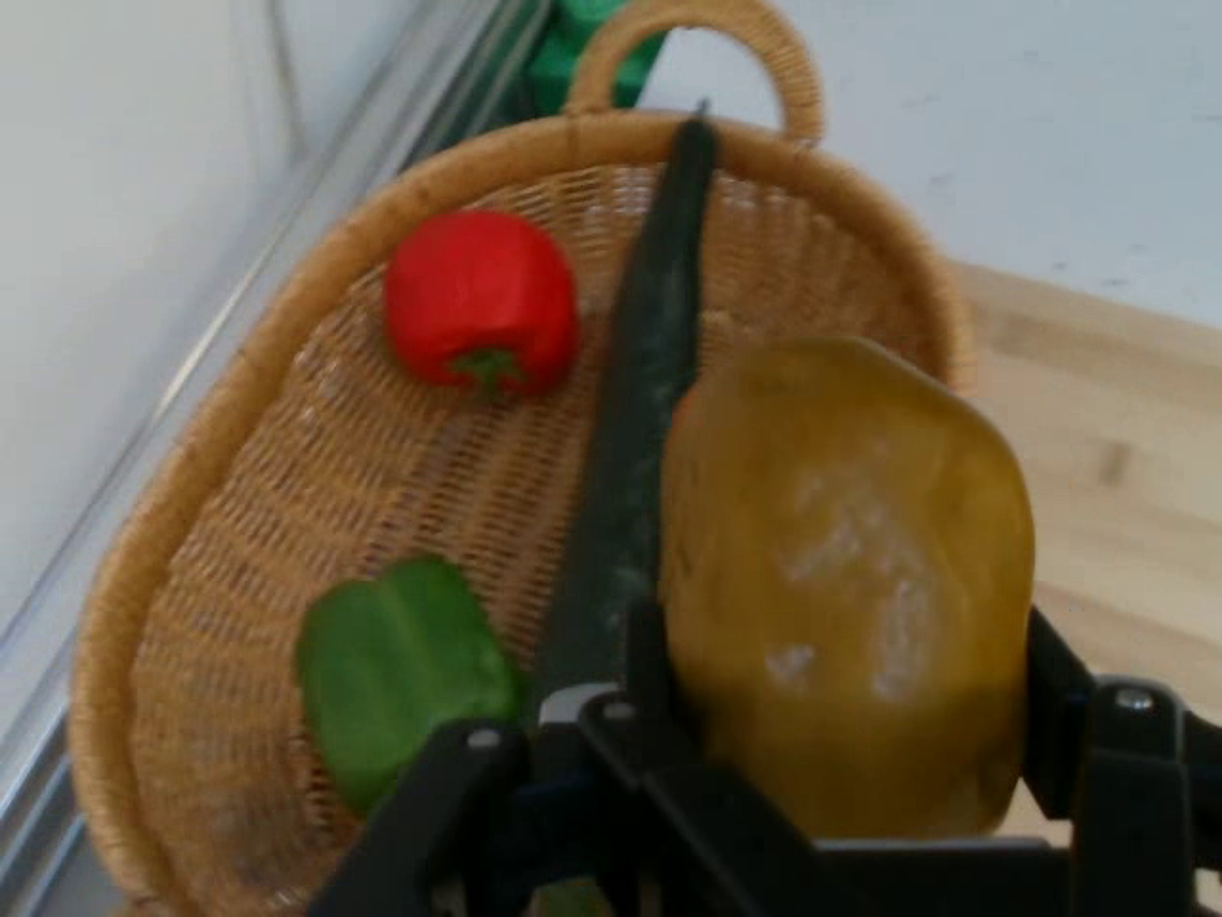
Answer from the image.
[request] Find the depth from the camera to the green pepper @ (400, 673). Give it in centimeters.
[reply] 35.9
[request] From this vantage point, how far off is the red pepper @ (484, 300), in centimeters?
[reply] 44.1
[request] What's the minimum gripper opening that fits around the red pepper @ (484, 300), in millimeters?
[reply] 76
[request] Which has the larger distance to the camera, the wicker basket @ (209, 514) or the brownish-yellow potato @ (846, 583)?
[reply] wicker basket
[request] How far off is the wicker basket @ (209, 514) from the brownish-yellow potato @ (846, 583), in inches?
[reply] 13.0
